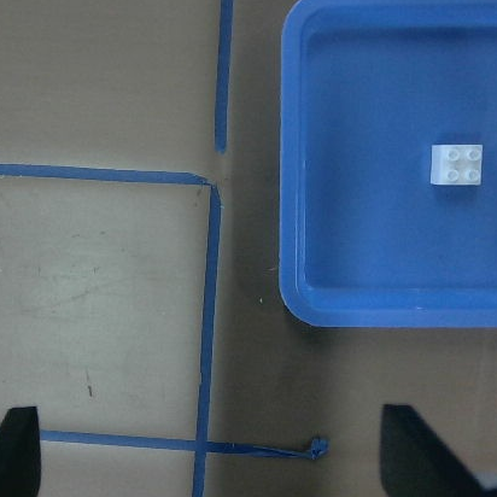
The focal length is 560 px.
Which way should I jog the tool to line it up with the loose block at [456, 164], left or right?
right

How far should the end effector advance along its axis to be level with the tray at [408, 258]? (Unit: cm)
Roughly 31.7 cm.

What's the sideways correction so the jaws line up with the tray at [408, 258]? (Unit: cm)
Estimate: 18.8 cm to the right.

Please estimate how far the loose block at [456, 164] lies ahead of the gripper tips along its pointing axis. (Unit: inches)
Around 11.6 in forward.

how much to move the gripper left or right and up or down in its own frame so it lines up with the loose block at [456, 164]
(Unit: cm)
It's 21.4 cm to the right and 6.2 cm up in the gripper's frame.

